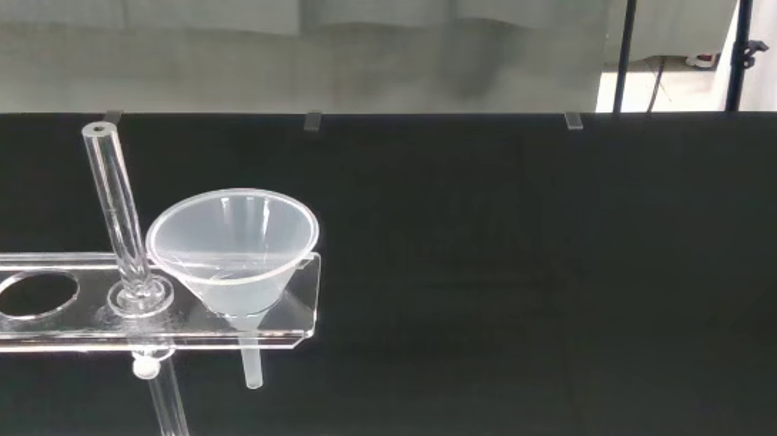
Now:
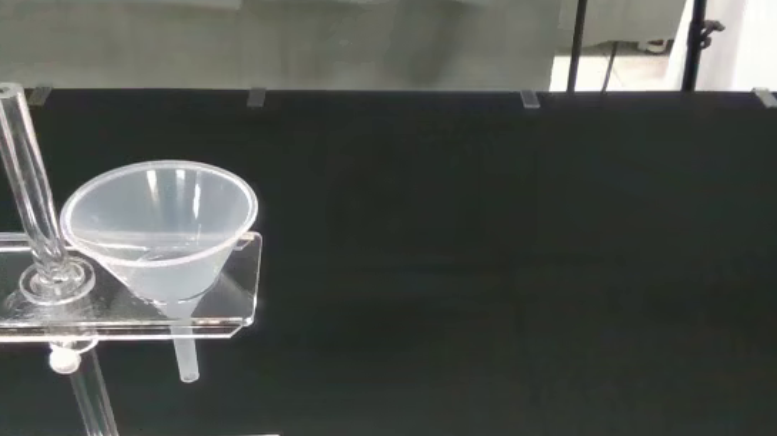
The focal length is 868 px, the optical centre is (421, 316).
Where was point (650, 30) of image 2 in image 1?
[698, 46]
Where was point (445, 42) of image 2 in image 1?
[492, 63]
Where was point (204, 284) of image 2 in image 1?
[270, 300]
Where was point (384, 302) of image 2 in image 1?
[431, 316]
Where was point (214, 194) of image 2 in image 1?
[280, 219]
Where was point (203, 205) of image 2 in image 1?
[270, 229]
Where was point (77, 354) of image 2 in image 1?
[157, 361]
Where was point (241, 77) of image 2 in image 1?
[296, 98]
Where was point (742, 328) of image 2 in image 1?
out of view
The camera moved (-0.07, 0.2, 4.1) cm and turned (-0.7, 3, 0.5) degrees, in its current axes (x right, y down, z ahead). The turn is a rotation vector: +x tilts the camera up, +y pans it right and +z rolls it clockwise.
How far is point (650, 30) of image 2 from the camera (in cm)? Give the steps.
In image 1: (698, 46)
Lens distortion: small
With the camera's turn undone = (698, 46) rotated by (0.7, -3, -0.5) degrees = (647, 36)
Disparity in y = 36 - 30 = 6 px, too small to triangulate
Depth by eye ≈ 223.0 cm
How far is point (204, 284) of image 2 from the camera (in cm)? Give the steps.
In image 1: (270, 300)
Lens distortion: small
With the camera's turn undone = (270, 300) rotated by (0.7, -3, -0.5) degrees = (222, 291)
Disparity in x = 222 - 204 = 18 px
Pixels from centre = 222 - 421 = -199 px
Depth = (focal length × move right - pixels from centre × move ahead) / disparity = (868 × (-0.07) - (-199) × 4.1) / 18 = (-60.76 - (-815.9)) / 18 = 755.14 / 18 = 42.0 cm
